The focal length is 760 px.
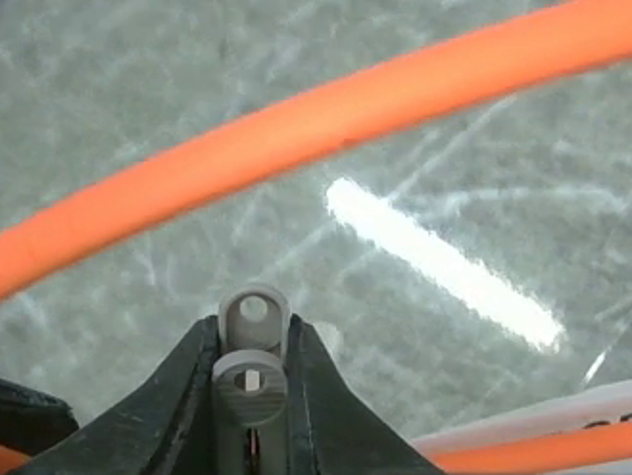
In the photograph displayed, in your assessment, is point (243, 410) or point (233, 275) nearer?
point (243, 410)

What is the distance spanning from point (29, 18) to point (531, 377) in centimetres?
44.8

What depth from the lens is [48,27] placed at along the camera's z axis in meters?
0.56

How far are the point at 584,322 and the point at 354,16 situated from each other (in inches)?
9.37

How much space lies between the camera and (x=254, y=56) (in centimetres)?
50.4

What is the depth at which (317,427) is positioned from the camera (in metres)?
0.09

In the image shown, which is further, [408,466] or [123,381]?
[123,381]

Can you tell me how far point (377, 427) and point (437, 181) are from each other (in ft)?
1.19

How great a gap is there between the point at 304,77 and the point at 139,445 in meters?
0.42

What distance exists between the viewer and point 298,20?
503 mm

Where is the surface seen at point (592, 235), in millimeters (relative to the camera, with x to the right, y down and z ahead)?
(149, -1, 412)

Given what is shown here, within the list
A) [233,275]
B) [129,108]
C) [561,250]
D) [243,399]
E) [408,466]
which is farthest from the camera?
[129,108]

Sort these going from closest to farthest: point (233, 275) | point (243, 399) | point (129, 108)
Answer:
point (243, 399) < point (233, 275) < point (129, 108)

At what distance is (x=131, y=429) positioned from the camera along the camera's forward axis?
89 millimetres

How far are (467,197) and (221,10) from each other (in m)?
0.22

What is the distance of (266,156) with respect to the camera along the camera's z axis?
0.08 m

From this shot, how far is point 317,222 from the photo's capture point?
0.46 m

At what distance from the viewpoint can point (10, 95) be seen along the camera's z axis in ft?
1.83

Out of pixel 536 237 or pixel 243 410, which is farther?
pixel 536 237

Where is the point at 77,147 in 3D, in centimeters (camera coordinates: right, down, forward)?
(-16.8, -6.4, 52.6)

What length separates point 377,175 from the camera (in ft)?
1.50

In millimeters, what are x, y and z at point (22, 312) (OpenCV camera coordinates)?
(-200, 51, 503)

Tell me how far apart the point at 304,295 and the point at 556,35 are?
1.235 ft
